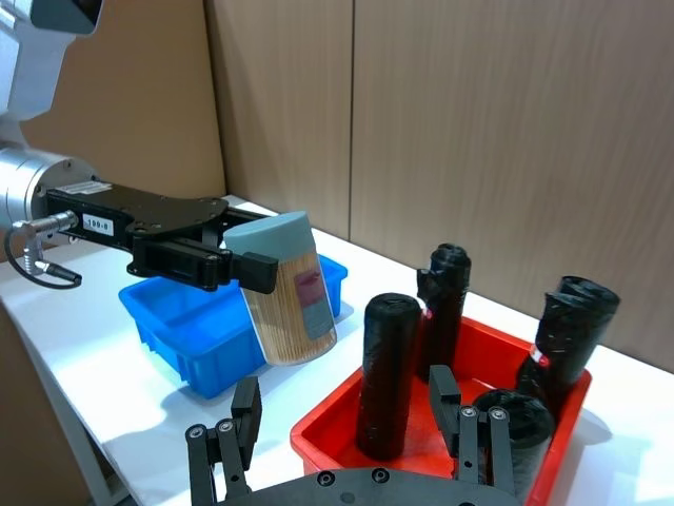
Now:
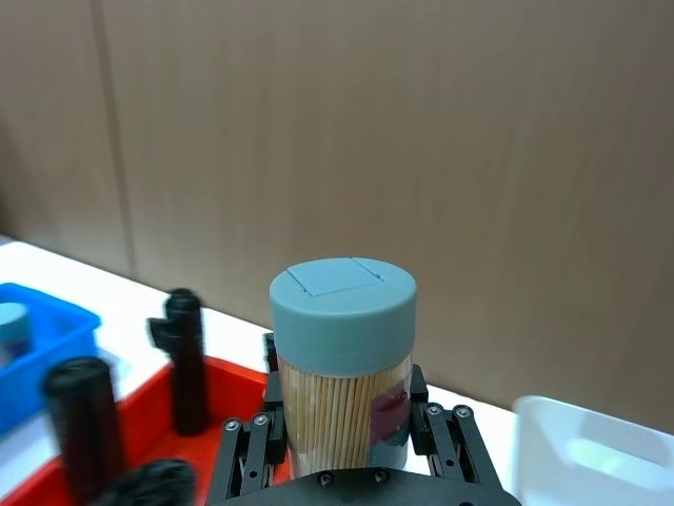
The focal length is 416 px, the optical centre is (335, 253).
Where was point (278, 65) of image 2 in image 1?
[546, 21]
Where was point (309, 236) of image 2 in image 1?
[552, 204]
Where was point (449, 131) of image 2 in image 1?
out of view
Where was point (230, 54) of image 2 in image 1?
[488, 15]
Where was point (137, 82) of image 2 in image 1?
[381, 53]
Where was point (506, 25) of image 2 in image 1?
out of view
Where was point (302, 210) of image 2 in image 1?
[549, 176]
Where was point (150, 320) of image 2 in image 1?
[417, 271]
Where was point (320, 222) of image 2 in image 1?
[570, 190]
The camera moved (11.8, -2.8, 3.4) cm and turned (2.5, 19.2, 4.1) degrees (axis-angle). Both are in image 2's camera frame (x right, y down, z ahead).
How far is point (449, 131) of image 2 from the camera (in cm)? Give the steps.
Match in image 1: out of view, so can't triangulate
Estimated depth ≈ 42.8 cm
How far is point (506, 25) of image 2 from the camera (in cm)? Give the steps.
Match in image 1: out of view, so can't triangulate
Estimated depth ≈ 37.5 cm
